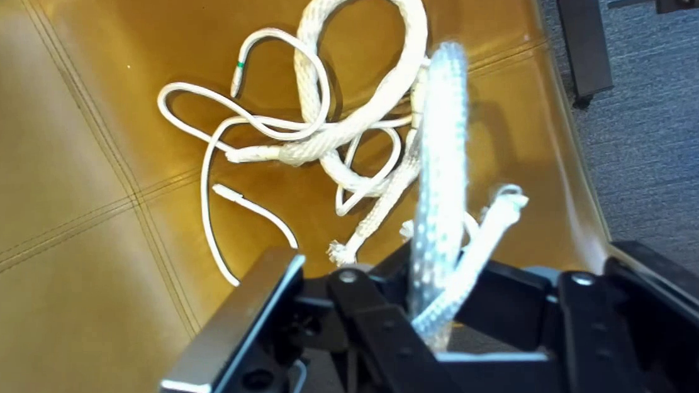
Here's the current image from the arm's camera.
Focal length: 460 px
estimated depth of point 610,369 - 8.1 cm
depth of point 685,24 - 99.5 cm
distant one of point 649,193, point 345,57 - Point 649,193
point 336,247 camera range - 44.5 cm
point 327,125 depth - 40.0 cm
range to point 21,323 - 35.2 cm
